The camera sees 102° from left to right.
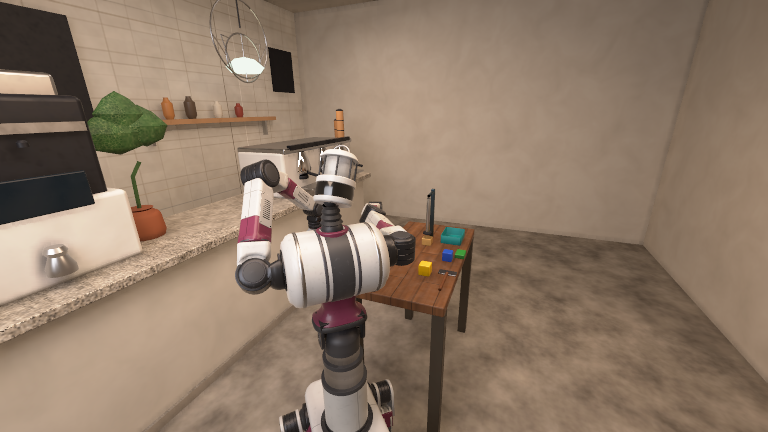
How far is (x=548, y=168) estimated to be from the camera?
4.18 metres

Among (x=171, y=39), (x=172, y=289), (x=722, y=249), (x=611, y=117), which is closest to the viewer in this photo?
(x=172, y=289)

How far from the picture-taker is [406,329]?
8.300 feet

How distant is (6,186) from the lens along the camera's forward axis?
1208 millimetres

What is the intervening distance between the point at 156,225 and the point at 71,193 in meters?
0.54

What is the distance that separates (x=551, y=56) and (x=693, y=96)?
4.824 ft

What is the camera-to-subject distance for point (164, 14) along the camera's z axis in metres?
3.16

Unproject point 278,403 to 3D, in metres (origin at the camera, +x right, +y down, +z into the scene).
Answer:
(-0.637, 1.132, 1.902)

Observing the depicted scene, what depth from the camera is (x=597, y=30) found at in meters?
3.58

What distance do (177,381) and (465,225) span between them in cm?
391.5

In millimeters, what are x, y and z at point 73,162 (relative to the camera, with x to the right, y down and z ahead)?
(-1395, -240, 1414)

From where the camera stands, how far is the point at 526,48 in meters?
3.88

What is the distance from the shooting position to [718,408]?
1.83 m

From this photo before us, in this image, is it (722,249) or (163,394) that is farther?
(722,249)

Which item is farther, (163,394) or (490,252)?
(490,252)

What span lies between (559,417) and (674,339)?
135.4cm

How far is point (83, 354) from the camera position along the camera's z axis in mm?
1403

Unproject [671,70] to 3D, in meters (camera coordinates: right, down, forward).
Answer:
(3.140, -1.589, 3.440)

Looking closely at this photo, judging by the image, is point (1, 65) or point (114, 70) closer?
point (1, 65)

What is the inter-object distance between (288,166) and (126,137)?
1113 mm

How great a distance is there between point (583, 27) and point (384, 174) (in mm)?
3107

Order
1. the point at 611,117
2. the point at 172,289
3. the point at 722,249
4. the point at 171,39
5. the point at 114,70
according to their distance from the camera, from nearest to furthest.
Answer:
the point at 172,289 → the point at 722,249 → the point at 114,70 → the point at 171,39 → the point at 611,117

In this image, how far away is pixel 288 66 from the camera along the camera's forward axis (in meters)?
4.87
